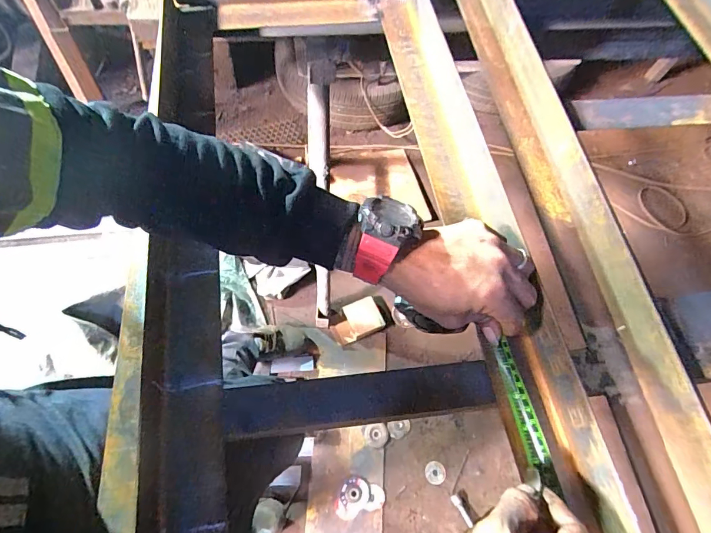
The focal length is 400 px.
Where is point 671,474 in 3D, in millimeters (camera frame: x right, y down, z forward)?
(258, 170, 337)

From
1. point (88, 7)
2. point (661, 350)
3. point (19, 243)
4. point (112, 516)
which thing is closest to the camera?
point (112, 516)

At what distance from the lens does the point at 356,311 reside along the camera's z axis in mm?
1415

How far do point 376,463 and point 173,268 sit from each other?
108.9cm

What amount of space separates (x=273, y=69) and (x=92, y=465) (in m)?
1.970

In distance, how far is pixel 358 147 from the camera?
1.797 m

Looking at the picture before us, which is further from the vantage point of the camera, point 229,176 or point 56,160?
point 229,176

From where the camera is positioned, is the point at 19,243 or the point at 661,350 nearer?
the point at 661,350

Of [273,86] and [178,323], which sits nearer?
[178,323]

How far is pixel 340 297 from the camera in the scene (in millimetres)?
1440

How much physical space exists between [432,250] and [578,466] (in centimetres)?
20.6

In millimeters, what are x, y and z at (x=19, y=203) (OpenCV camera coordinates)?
(-207, -39, 240)

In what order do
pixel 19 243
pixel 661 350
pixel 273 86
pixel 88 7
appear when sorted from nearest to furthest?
pixel 661 350 → pixel 88 7 → pixel 19 243 → pixel 273 86

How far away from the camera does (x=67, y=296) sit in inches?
56.40

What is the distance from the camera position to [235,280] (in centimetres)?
141.7

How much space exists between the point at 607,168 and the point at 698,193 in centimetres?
39.8

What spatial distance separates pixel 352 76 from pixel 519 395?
1.619m

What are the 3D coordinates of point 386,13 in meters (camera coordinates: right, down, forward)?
(0.045, -0.369, 0.572)

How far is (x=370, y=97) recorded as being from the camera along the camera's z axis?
5.562 ft

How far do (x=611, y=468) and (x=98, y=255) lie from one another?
5.371ft

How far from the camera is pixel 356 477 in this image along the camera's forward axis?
121.2cm

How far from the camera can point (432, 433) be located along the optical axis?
128.8 centimetres

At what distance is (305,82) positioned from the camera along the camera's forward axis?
1.705 meters
